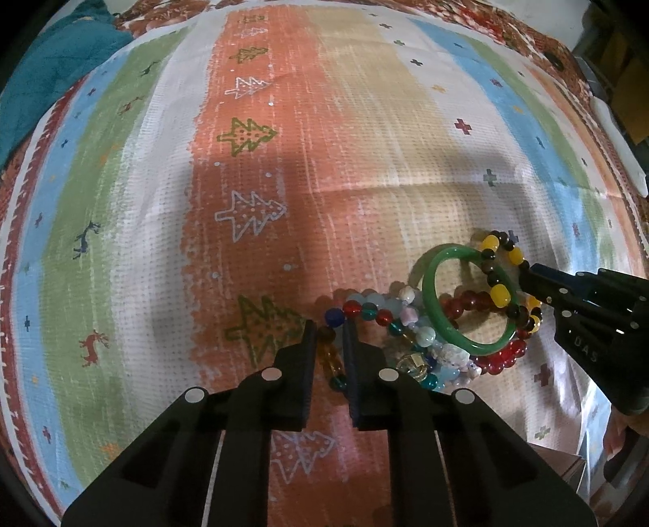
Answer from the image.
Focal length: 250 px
1. What's the distance to the surface at (397,99) from the camera position? Use a full sentence.
The z-distance from the camera to the surface at (397,99) is 18 centimetres.
2. I want to know how far the surface at (257,215) is from the camera. Use a full sentence.
Judging by eye, the surface at (257,215) is 14 centimetres from the camera.
3. Looking at this photo, what's the depth of the surface at (333,352)? Tell me briefly.
The surface at (333,352) sits 12 centimetres from the camera.
4. Tell me how far into the scene the surface at (154,329) sits, measured from the camera. Use a full sentence.
The camera sees the surface at (154,329) at a depth of 11 centimetres.
